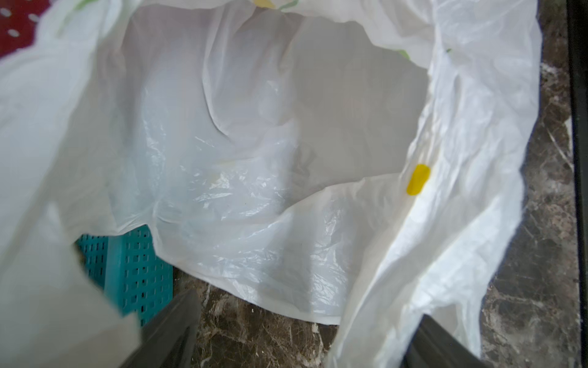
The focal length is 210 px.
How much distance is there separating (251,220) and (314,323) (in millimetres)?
121

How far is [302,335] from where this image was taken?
0.218 metres

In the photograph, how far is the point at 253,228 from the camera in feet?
0.684

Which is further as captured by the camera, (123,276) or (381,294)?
(123,276)

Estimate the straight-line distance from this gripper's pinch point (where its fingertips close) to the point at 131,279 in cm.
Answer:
15.2

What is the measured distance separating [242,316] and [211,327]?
0.039 meters

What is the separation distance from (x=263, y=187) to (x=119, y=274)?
13.8 centimetres

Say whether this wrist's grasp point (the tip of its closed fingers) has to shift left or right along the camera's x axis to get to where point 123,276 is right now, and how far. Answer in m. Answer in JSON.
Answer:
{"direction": "left", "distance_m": 0.129}

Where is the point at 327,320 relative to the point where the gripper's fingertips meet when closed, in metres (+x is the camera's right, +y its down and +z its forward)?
(0.037, 0.080, 0.116)

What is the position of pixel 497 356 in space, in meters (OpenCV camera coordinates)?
(0.191, 0.150, 0.190)

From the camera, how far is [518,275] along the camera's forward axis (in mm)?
200

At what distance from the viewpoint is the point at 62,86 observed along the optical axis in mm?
66

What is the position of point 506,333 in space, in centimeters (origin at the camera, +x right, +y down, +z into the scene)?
(20.2, 13.1, 19.3)

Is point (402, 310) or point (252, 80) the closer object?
point (402, 310)

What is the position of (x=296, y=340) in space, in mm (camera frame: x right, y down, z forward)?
(5, 156, 218)

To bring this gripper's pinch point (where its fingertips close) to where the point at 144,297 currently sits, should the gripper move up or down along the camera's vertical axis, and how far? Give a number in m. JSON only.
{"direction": "down", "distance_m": 0.047}

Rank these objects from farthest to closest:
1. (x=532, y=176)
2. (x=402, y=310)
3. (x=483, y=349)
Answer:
(x=532, y=176)
(x=483, y=349)
(x=402, y=310)

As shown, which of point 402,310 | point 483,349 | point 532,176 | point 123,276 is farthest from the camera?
point 532,176

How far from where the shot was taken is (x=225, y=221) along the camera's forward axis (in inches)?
8.26

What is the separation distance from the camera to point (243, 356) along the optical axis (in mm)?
224

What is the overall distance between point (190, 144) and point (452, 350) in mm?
227

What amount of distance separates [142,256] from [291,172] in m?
0.163

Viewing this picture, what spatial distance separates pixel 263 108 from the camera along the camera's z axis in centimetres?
24.0

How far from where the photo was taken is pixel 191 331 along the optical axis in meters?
0.088

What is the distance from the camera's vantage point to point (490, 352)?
0.191 meters

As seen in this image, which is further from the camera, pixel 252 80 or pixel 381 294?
pixel 252 80

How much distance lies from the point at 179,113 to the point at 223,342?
0.233 metres
